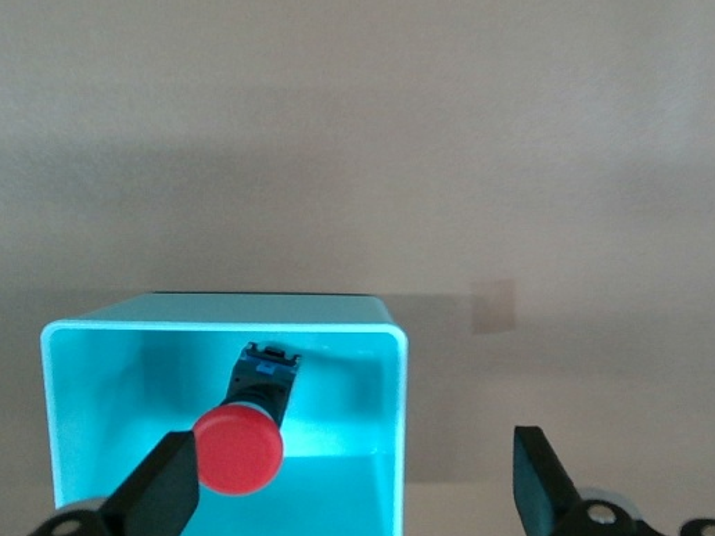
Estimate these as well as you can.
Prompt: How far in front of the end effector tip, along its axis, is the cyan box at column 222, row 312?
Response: 7.2 cm

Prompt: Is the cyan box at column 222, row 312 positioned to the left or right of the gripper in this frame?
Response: left

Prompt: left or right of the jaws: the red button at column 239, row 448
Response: left

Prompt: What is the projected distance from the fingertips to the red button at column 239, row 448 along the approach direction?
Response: 4.1 cm

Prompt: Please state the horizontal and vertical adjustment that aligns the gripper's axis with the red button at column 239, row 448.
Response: left: 4.9 cm, down: 2.3 cm

